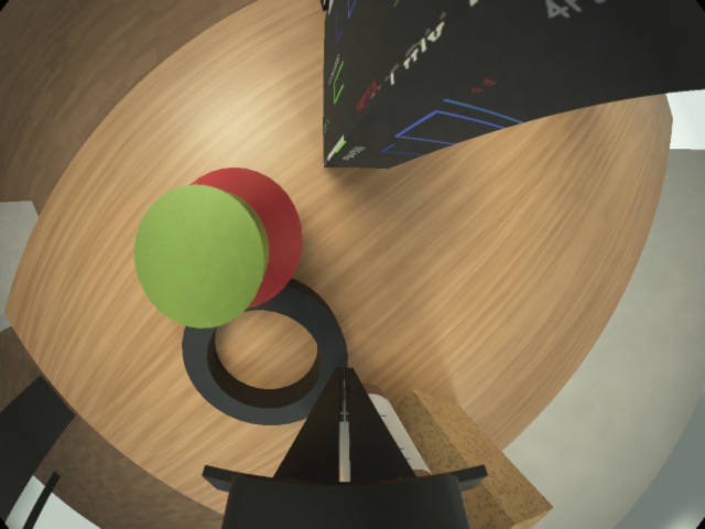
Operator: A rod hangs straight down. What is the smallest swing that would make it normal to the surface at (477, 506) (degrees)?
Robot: roughly 90°
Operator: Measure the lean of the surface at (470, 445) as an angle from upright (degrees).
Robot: roughly 0°
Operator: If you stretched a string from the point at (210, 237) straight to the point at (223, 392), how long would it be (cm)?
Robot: roughly 15.4cm
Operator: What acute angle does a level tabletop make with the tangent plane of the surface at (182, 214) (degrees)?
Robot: roughly 0°
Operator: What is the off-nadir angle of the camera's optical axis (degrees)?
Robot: roughly 17°
